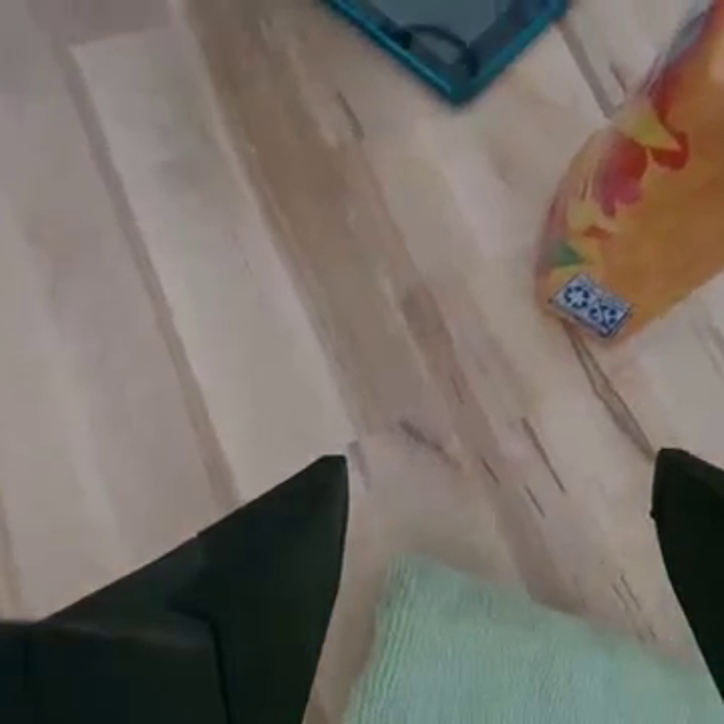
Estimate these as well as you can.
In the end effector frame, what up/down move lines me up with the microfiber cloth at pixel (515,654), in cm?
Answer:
down by 12.3 cm
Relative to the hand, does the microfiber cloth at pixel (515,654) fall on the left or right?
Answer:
right
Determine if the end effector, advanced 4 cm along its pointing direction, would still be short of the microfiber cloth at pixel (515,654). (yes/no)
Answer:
yes
